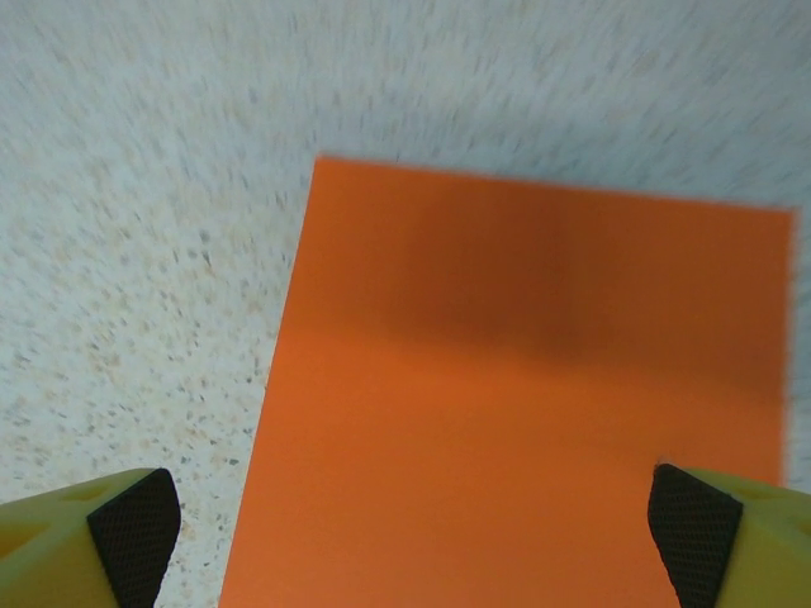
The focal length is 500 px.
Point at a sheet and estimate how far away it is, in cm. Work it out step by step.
Position in the image: (532, 405)
Edges: (268, 382), (782, 441)
Apparent size = √((782 - 268)² + (441 - 382)²) = 517 px
Real size ≈ 18.9 cm
Depth = focal length × real size / apparent size = 500 × 18.9 / 517 = 18.3 cm
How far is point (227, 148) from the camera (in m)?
0.22
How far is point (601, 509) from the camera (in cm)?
17.4
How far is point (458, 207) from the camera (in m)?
0.20
